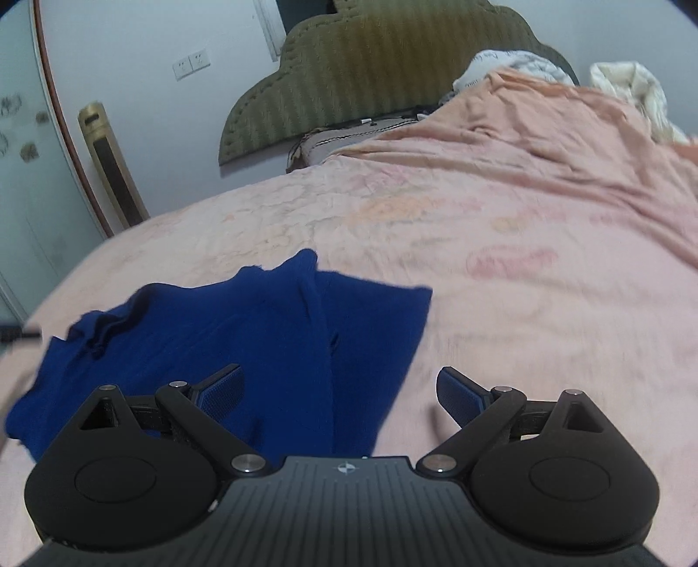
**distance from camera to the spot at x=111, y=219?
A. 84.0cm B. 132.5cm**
B. 132.5cm

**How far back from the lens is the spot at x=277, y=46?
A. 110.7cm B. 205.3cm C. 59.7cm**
A. 110.7cm

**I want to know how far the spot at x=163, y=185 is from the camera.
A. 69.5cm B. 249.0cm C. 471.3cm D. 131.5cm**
D. 131.5cm

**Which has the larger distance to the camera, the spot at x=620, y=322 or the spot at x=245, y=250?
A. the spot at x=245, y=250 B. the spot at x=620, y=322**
A. the spot at x=245, y=250

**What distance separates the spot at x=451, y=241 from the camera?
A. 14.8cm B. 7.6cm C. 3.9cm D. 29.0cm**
D. 29.0cm

